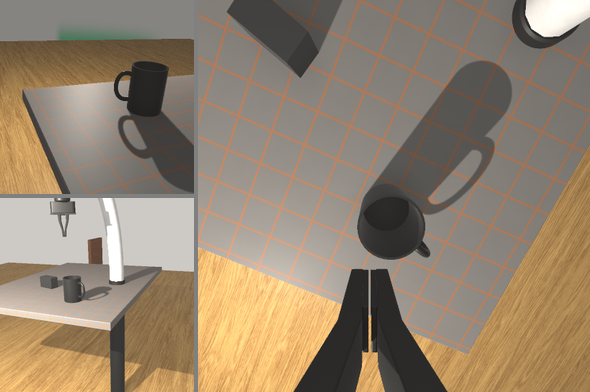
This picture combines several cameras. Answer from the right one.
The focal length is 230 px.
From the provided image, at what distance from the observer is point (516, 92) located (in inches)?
14.44

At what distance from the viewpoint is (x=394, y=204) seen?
1.222ft

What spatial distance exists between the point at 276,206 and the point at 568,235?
1.427 meters

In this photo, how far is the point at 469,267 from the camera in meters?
0.408

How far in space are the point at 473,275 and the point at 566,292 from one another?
1.261 metres

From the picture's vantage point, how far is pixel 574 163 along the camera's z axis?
1.296 ft

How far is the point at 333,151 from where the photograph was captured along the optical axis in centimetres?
35.2

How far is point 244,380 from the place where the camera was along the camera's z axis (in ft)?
4.082

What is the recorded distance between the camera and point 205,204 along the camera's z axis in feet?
1.129

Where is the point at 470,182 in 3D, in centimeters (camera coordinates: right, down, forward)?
(11.9, -2.3, 38.3)

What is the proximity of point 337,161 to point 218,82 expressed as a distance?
21.3 cm

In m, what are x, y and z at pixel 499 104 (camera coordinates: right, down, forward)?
(0.156, -0.140, 0.367)

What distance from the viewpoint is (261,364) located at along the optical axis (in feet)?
4.062

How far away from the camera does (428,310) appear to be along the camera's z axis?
415mm

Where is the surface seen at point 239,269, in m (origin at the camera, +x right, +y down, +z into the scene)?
(-0.825, 0.389, 1.134)
